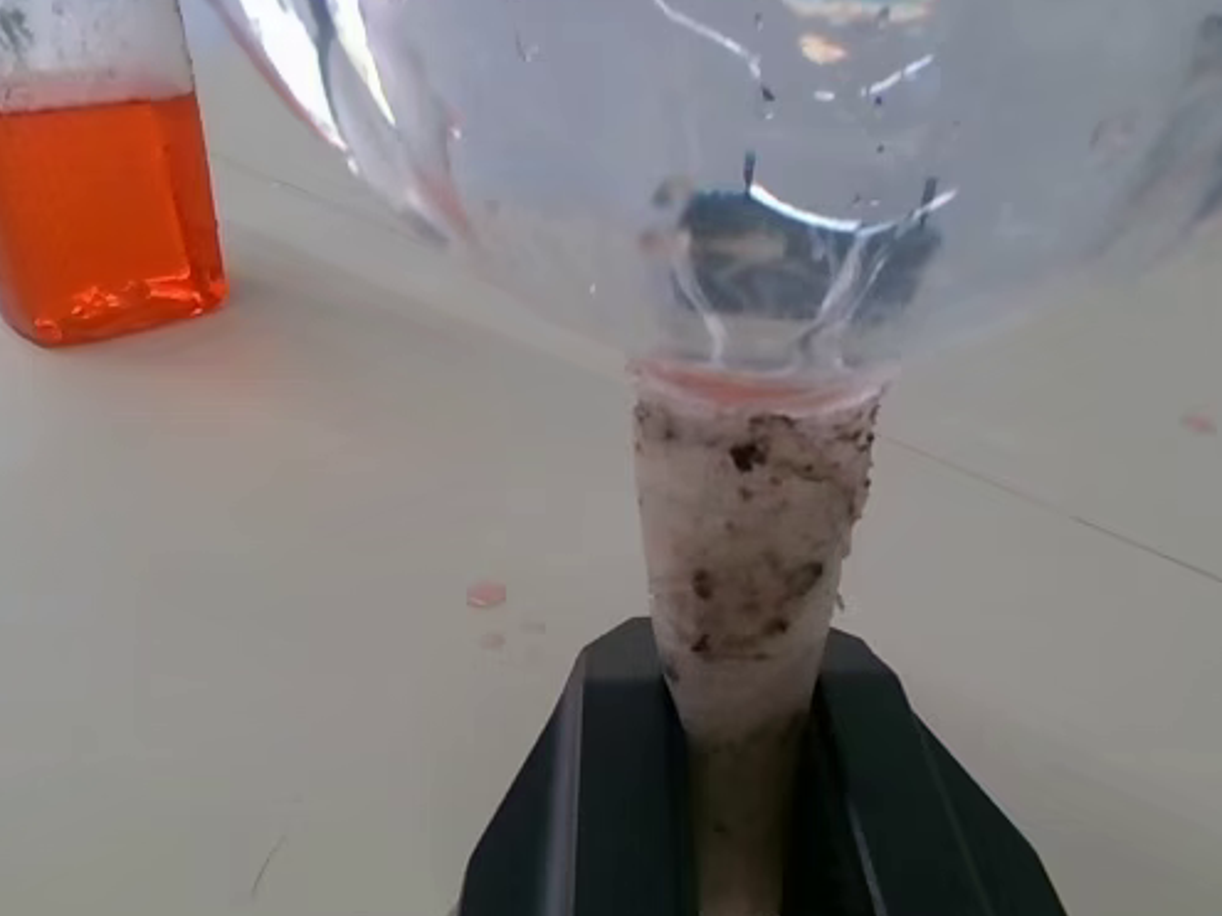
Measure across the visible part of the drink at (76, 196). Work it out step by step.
Real span ~ 5.5 cm
Endpoints: (63, 108), (98, 340)
Span in pixels = sqrt((98 - 63)**2 + (340 - 108)**2) = 235 px
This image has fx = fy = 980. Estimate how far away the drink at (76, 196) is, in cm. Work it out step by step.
Depth = focal length * real span / span in pixels = 980 * 5.5 / 235 = 22.9 cm
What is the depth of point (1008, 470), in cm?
21.1
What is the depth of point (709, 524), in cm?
6.3
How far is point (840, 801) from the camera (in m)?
0.066
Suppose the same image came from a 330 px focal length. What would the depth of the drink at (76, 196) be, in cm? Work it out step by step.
Depth = focal length * real span / span in pixels = 330 * 5.5 / 235 = 7.7 cm
